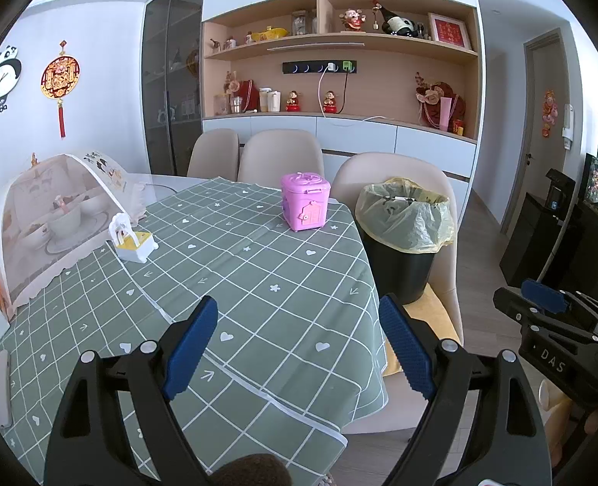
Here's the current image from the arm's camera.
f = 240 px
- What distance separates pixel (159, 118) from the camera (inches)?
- 60.3 in
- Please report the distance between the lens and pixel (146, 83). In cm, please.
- 139.6 cm
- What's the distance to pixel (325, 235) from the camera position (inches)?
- 17.3 in
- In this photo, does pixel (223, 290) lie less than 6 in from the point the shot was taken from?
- no
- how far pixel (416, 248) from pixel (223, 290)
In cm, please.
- 38.5 cm
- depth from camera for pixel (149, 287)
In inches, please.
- 11.9 in
